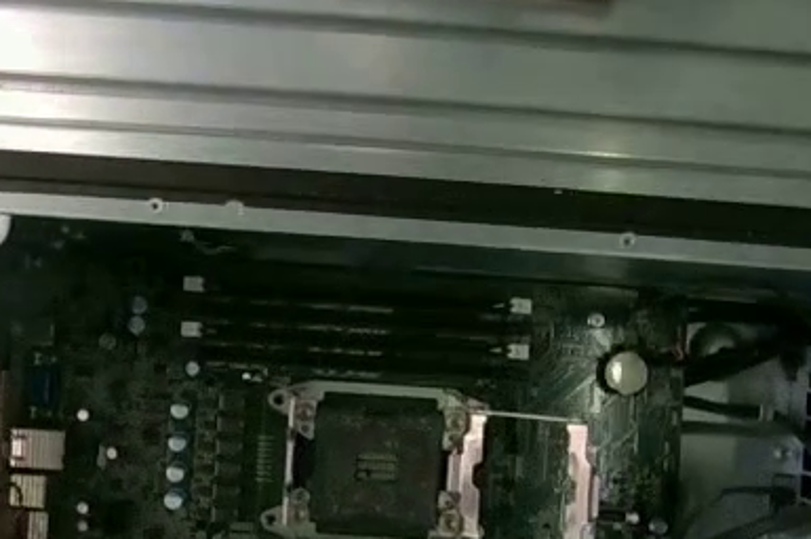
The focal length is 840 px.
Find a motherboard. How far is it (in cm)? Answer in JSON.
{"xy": [247, 401], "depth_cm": 38.7}
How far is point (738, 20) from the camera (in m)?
0.422
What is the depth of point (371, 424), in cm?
38.6
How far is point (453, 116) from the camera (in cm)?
41.8
